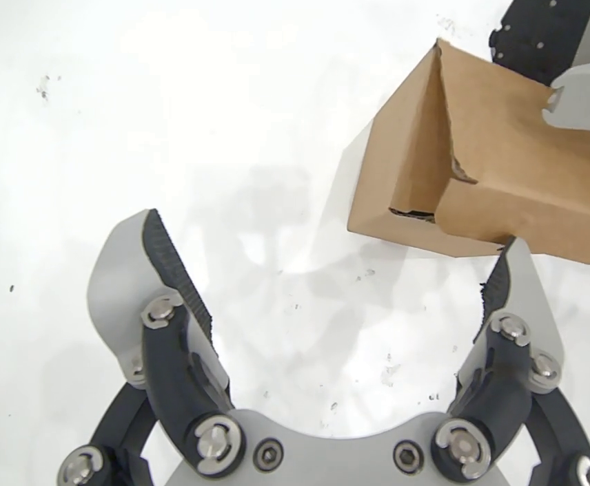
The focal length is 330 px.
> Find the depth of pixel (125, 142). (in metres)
0.199
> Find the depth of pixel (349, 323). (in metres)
0.205
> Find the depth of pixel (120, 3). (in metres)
0.203
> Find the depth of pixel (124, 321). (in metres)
0.083
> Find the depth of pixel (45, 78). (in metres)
0.197
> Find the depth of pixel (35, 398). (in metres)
0.188
